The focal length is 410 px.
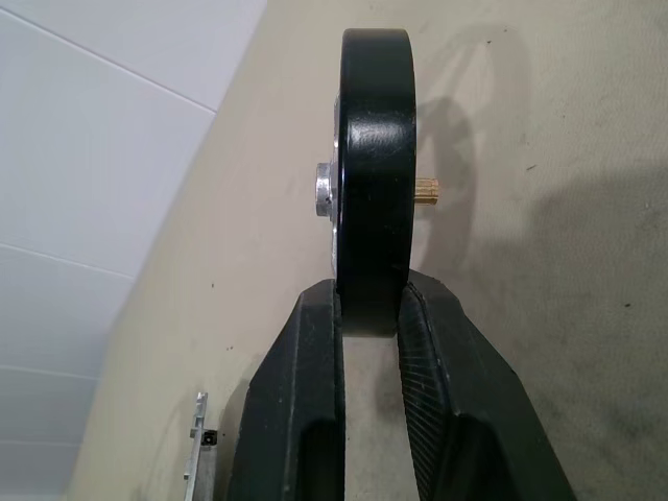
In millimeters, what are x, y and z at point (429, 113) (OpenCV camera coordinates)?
(36, -50, 147)

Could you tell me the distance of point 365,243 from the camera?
80 mm

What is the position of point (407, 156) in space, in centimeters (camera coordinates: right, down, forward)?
(1.5, -1.8, 7.9)

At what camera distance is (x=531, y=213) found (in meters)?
0.10

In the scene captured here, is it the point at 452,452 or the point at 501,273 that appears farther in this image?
the point at 501,273

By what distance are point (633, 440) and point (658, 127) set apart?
62mm

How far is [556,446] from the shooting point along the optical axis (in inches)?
3.21

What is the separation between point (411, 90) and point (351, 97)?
0.042 feet

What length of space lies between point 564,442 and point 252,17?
1.759 ft

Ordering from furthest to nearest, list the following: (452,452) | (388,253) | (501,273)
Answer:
(501,273)
(388,253)
(452,452)

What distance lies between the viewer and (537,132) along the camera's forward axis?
107mm

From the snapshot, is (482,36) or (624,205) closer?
(624,205)

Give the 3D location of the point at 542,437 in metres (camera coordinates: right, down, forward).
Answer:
(0.031, 0.027, 0.058)

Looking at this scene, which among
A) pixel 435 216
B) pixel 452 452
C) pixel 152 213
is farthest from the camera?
pixel 152 213

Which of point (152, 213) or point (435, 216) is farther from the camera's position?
point (152, 213)

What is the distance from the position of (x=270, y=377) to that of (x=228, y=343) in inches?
7.99

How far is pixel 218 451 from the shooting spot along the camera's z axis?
0.755ft

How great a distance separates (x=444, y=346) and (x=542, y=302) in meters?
0.04

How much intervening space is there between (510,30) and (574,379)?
0.10 metres

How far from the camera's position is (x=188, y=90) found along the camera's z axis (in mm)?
539

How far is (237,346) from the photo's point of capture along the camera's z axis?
244mm

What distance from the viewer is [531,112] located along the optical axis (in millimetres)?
110

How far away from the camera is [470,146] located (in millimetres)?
126
